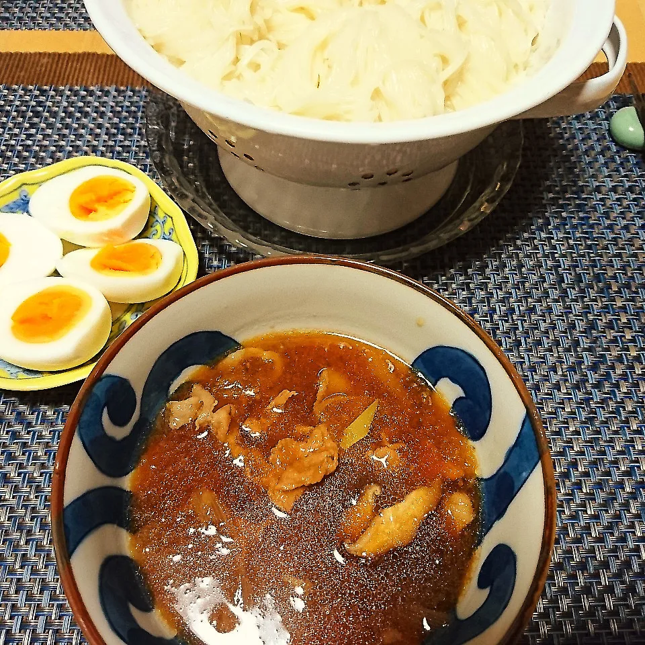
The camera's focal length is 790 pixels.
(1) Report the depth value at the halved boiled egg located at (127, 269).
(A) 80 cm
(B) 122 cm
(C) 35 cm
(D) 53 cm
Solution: C
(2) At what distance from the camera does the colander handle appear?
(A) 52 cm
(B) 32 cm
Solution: B
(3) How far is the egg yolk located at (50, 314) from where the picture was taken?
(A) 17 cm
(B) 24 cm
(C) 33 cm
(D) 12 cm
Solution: C
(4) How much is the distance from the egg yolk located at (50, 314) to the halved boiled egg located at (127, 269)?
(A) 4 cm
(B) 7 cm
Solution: A
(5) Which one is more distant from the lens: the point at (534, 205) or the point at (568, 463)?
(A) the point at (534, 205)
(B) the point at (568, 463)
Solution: A
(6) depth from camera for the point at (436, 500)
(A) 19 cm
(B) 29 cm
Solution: B
